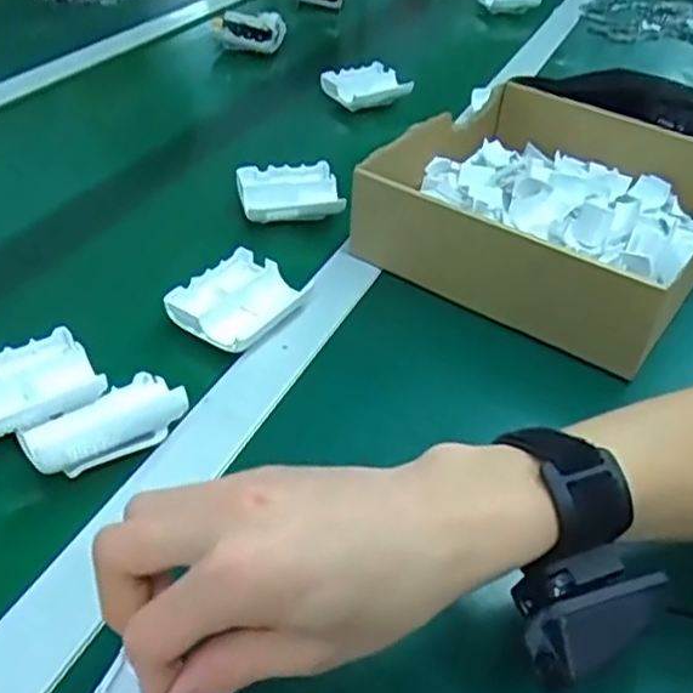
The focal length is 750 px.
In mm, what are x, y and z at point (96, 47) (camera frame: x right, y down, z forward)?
(-310, -370, 925)

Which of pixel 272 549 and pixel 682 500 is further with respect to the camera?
pixel 682 500

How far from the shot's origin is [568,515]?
289mm

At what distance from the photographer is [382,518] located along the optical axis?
0.272 meters

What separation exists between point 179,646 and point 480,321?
32.9 cm

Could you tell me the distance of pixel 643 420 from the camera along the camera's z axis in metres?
0.335

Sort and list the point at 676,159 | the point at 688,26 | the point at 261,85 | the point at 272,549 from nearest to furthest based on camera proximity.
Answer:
the point at 272,549 < the point at 676,159 < the point at 261,85 < the point at 688,26

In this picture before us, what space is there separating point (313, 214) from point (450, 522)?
36.3cm

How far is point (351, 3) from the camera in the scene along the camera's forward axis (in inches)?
51.05

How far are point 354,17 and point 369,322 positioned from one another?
939mm

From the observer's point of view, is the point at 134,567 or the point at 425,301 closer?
the point at 134,567

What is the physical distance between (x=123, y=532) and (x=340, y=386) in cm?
33.8

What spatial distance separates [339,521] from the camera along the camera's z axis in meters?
0.266

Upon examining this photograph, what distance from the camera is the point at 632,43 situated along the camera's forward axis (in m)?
1.010

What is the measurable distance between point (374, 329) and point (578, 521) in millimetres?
307

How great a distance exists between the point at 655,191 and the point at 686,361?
0.464 feet

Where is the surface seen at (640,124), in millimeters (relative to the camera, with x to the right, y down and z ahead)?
(240, -182, 615)

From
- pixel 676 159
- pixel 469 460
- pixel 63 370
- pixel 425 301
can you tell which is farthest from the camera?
pixel 676 159

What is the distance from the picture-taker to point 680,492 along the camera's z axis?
0.317 metres

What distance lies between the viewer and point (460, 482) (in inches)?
11.57

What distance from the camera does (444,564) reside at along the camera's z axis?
0.267 meters

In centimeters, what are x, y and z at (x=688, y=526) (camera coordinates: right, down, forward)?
(14.6, 7.7, 32.4)

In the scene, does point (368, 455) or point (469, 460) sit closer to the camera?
point (469, 460)
